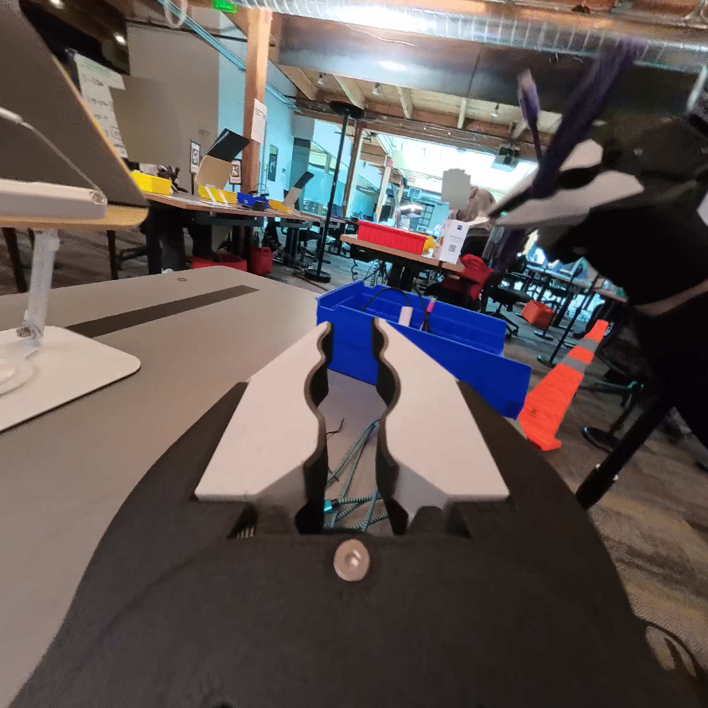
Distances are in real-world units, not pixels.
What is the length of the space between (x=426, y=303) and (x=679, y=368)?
33.3 cm

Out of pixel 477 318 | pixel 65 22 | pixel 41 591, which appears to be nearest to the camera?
pixel 41 591

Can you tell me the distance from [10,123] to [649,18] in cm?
450.3

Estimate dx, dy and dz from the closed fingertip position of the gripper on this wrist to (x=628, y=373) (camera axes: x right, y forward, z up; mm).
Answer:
(1967, 1980, -157)

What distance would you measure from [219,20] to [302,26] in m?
2.701

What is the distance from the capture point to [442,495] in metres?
0.063

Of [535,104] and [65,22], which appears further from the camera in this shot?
[65,22]

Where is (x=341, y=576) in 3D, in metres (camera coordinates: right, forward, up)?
(-0.002, 0.048, -0.036)

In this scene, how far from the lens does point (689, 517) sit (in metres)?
1.410

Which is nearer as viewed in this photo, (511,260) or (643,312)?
(511,260)

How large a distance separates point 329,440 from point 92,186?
338 mm

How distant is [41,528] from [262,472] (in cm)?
22.4

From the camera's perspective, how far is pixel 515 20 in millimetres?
2663

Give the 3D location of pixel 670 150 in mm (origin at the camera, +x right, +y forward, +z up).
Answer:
(237, 222, 152)

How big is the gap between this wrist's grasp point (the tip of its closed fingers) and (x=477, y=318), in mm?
443

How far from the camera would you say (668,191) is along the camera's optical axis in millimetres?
213

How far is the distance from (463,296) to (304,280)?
87.44 inches

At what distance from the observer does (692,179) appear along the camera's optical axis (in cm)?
21.4

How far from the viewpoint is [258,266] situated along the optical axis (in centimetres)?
348.8

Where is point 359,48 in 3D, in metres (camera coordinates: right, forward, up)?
(0.066, 3.452, 3.551)

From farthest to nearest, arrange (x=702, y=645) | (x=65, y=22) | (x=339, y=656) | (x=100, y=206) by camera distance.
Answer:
(x=65, y=22) > (x=702, y=645) > (x=100, y=206) > (x=339, y=656)

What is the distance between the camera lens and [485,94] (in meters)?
3.367

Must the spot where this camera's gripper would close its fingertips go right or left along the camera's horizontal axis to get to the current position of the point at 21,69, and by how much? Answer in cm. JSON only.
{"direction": "left", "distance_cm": 31.2}

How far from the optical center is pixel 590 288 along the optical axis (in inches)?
143.45

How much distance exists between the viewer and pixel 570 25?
2596 mm

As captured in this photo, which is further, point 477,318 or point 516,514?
point 477,318

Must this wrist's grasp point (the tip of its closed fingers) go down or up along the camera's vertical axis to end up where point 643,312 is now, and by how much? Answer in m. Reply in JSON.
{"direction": "up", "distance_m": 0.027}
